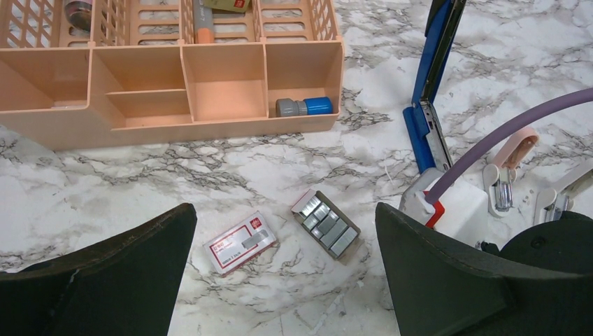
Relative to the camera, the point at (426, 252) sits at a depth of 9.1 cm.
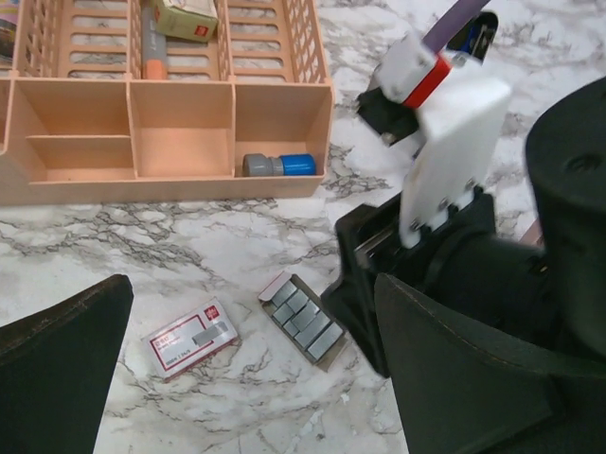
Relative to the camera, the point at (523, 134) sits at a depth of 49.9 cm.
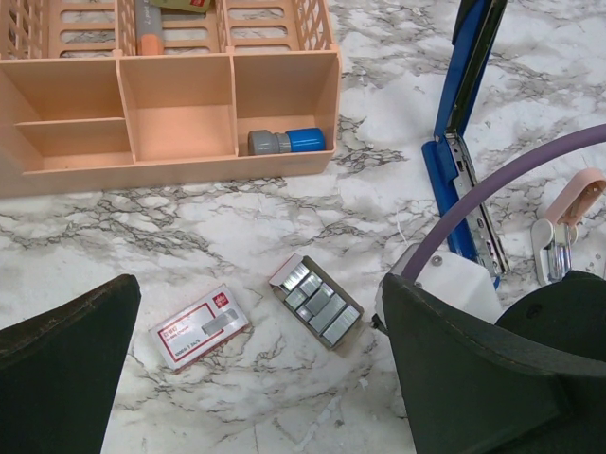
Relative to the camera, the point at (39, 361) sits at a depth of 8.2 cm.
